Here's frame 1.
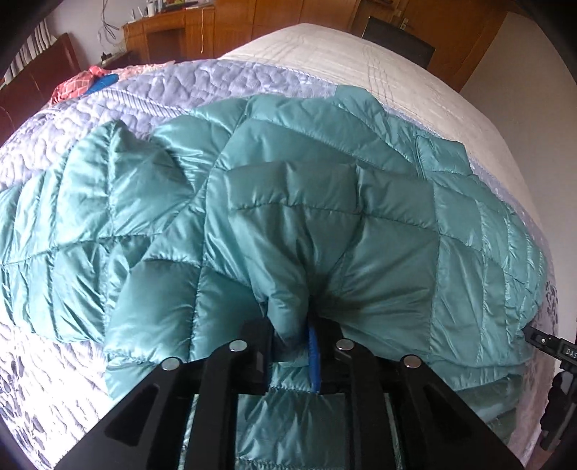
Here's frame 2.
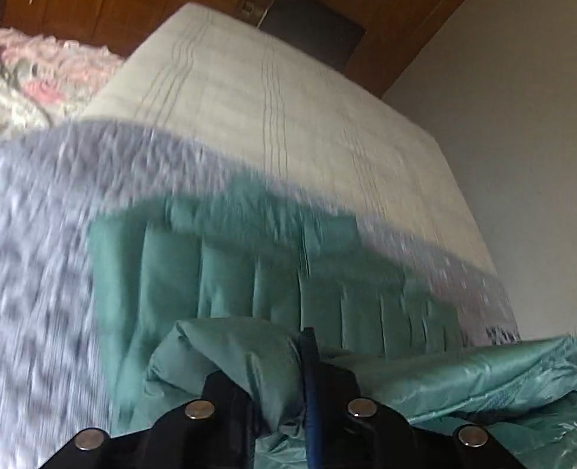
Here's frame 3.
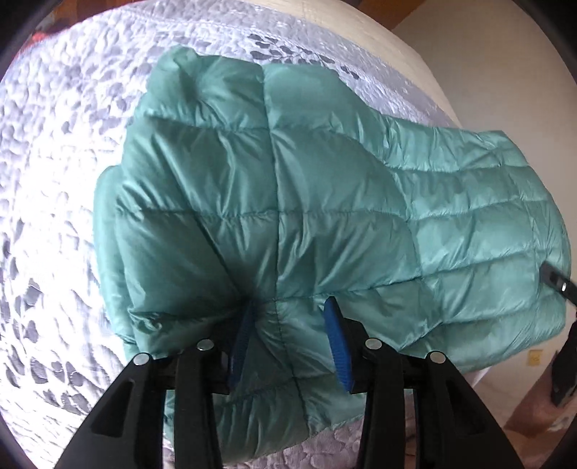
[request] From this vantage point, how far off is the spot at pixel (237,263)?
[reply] 11.6 cm.
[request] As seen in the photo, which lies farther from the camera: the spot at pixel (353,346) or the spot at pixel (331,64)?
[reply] The spot at pixel (331,64).
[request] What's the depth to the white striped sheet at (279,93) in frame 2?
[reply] 75.8 cm.
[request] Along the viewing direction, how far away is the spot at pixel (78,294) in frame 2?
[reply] 29.0 cm.
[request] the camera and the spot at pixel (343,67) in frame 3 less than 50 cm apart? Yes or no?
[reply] Yes.
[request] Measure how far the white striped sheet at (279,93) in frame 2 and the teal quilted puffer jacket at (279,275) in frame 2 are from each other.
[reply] 52.8 cm.
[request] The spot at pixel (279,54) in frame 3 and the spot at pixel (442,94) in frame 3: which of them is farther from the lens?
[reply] The spot at pixel (442,94) in frame 3.
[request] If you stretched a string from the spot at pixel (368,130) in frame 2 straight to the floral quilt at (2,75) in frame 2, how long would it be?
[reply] 107.7 cm.
